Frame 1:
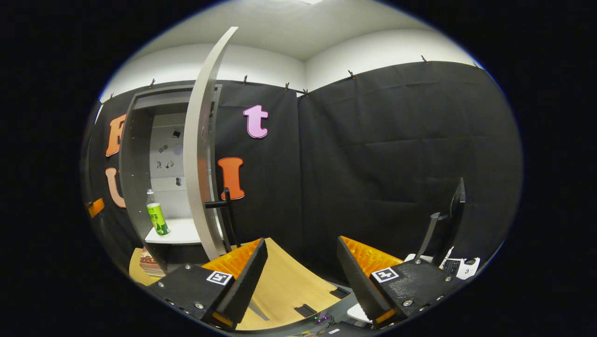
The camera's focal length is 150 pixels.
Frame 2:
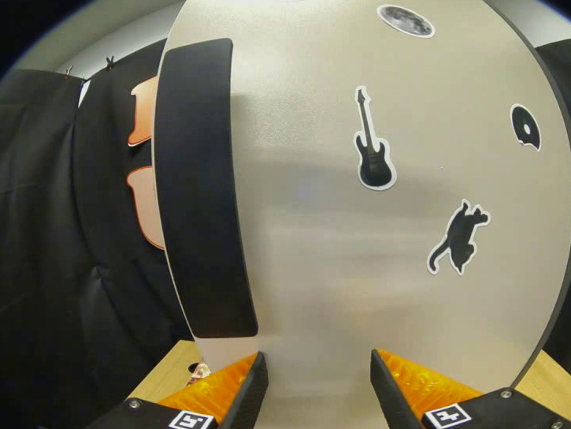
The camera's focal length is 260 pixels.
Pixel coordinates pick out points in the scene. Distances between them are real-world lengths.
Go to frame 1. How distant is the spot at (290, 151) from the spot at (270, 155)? Just about 98 mm.
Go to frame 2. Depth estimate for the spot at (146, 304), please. The spot at (146, 304) sits about 589 mm away.
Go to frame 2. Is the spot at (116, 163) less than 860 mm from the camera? yes
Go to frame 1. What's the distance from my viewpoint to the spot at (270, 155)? 589 mm from the camera.
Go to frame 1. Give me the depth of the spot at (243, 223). 515 mm, roughly.
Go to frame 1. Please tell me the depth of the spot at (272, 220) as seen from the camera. It's about 590 mm away.
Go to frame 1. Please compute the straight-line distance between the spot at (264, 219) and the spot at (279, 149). 333 mm or so.
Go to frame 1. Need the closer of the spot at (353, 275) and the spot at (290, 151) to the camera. The spot at (353, 275) is closer to the camera.
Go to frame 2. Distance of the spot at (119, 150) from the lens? Close to 555 mm.
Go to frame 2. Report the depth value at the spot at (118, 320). 492 mm.
